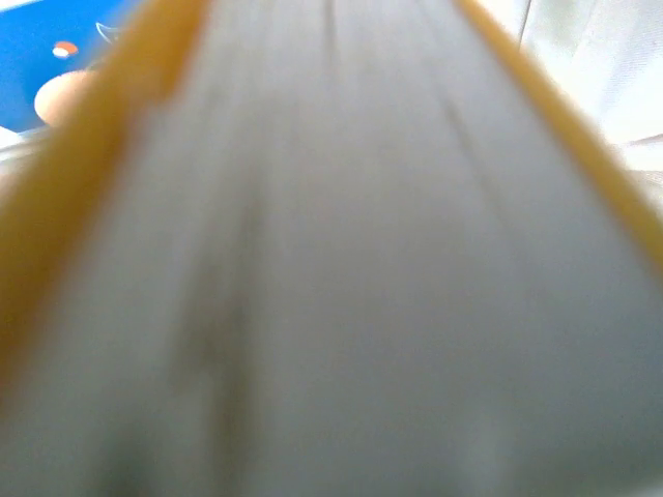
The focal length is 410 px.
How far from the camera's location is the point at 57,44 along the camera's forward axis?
0.49 meters

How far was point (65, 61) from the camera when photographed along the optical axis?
1.670ft

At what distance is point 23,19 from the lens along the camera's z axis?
0.46 meters

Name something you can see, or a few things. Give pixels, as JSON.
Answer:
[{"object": "yellow book", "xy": [332, 260]}]
